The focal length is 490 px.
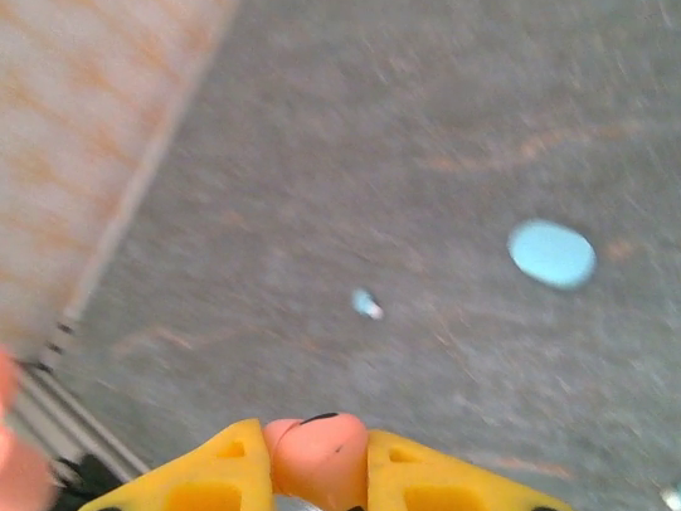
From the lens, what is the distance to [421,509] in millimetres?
70

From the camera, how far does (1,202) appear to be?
0.59 m

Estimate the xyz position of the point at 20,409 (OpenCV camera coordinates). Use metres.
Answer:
(-0.418, 0.201, 0.619)

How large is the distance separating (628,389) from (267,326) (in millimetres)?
312

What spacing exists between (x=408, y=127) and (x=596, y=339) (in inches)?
10.14

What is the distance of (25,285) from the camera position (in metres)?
0.65

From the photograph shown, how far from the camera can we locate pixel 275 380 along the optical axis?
468 mm

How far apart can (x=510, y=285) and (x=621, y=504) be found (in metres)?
0.17

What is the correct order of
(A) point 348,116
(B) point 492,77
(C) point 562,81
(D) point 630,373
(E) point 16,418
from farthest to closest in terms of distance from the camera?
(E) point 16,418
(A) point 348,116
(B) point 492,77
(C) point 562,81
(D) point 630,373

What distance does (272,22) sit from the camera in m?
0.63

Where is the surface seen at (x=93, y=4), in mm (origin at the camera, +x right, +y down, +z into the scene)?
(-311, -316, 613)

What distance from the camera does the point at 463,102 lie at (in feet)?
1.55

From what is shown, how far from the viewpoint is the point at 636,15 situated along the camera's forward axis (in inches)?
16.79

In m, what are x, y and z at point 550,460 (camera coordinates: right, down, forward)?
(0.150, 0.146, 0.350)

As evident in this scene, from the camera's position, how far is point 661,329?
0.35 meters

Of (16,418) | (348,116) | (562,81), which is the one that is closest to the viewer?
(562,81)

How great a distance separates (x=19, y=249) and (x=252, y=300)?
353 mm

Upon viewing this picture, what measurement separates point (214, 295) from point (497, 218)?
0.993 feet

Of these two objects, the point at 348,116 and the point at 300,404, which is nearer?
the point at 300,404

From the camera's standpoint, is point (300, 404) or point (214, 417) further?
point (214, 417)

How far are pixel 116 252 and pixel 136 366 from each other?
16.4 cm

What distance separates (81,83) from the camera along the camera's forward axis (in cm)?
62.8

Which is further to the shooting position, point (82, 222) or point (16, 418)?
point (82, 222)
